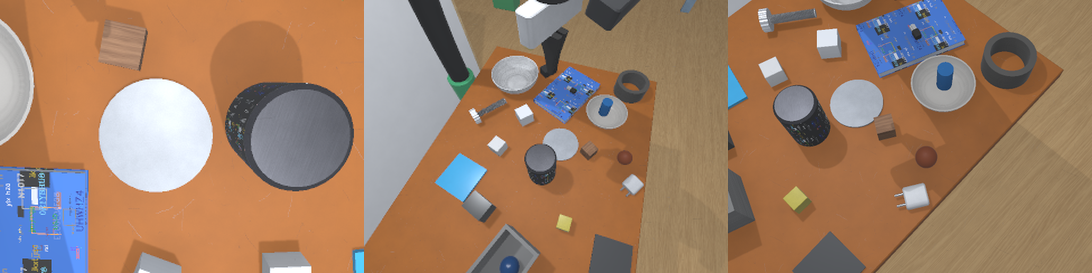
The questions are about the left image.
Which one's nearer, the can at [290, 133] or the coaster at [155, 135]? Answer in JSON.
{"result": "can"}
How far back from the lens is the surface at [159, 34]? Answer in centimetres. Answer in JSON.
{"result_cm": 40.3}
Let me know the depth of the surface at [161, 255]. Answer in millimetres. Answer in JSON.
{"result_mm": 428}
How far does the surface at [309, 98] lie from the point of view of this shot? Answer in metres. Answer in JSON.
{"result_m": 0.303}
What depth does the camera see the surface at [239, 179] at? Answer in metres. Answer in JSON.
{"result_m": 0.421}
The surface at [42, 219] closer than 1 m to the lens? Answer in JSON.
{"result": true}
